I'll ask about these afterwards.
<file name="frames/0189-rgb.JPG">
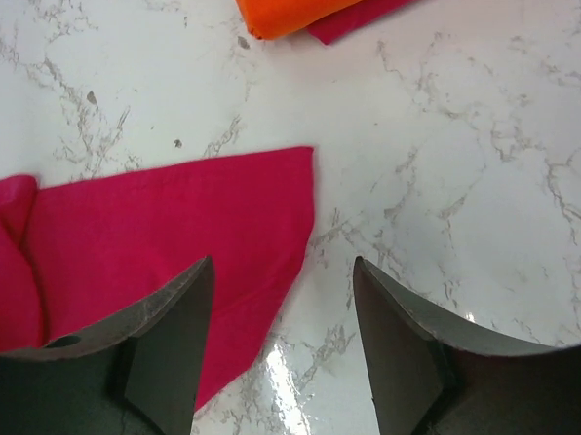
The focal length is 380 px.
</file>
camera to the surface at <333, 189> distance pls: 21.3 cm
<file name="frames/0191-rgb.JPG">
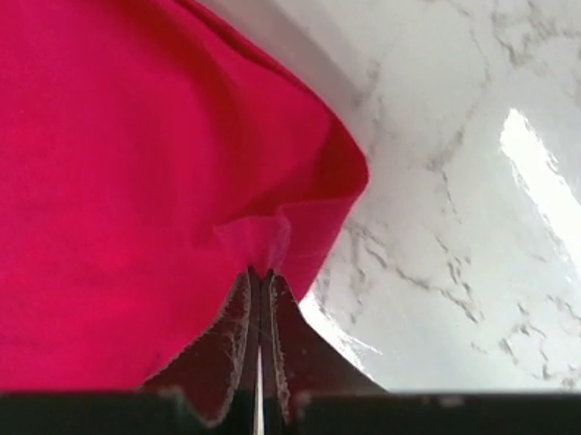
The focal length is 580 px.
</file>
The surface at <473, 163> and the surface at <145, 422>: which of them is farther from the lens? the surface at <473, 163>
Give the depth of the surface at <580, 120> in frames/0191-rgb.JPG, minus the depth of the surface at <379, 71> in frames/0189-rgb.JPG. -4.1 cm
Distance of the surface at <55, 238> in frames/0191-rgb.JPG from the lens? 23.1 cm
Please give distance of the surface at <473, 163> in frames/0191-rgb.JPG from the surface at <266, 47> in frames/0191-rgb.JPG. 8.0 cm
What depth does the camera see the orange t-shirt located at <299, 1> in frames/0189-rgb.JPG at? 19.6 cm
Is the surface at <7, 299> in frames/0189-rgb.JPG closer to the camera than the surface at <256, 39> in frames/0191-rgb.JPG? no
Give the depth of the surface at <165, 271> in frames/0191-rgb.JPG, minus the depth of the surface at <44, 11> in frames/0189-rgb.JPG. -10.8 cm
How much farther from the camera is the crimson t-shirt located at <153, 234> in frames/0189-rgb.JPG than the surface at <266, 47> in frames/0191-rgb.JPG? 4.5 cm
